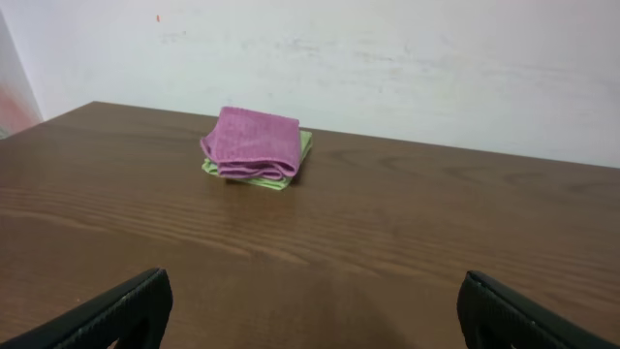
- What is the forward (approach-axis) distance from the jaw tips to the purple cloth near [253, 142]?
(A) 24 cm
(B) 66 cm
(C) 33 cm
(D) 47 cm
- (C) 33 cm
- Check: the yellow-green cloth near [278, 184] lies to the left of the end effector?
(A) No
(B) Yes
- (B) Yes
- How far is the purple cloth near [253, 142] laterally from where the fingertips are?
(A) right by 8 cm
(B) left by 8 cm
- (B) left by 8 cm
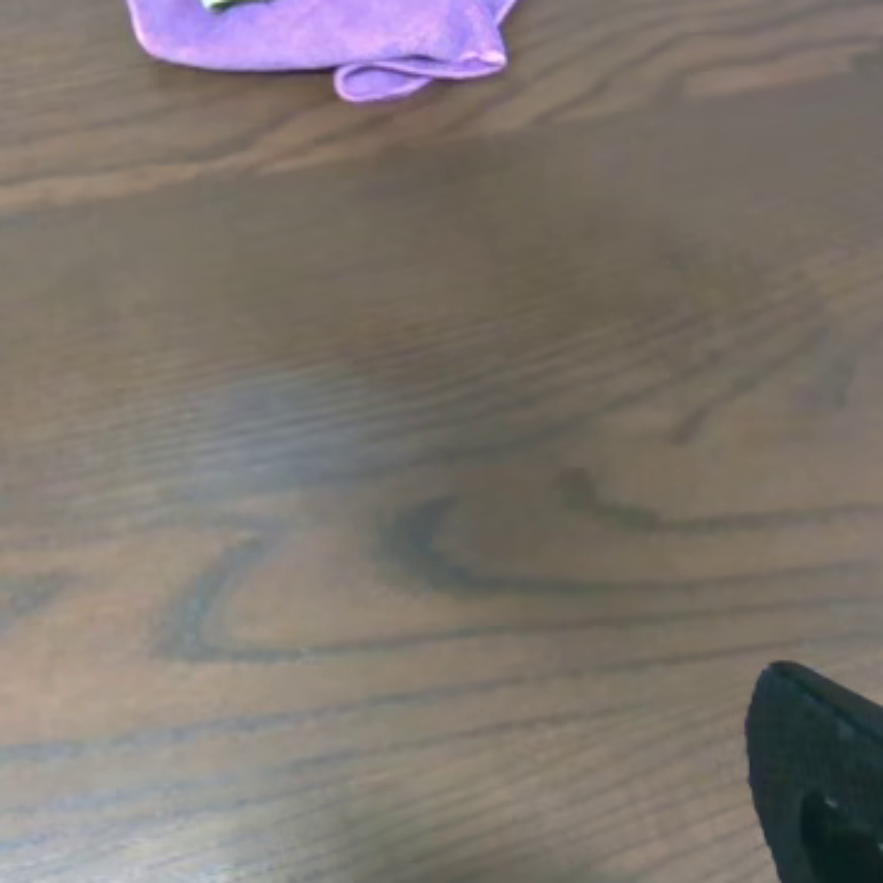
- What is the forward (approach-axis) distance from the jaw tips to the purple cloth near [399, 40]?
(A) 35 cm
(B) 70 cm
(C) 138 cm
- (A) 35 cm
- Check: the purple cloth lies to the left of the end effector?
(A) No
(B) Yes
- (A) No
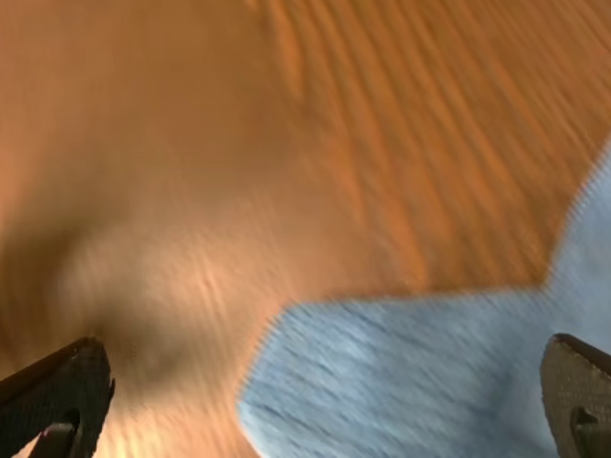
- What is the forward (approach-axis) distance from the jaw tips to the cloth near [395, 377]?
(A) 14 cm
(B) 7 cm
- (B) 7 cm
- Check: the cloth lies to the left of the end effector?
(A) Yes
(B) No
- (B) No
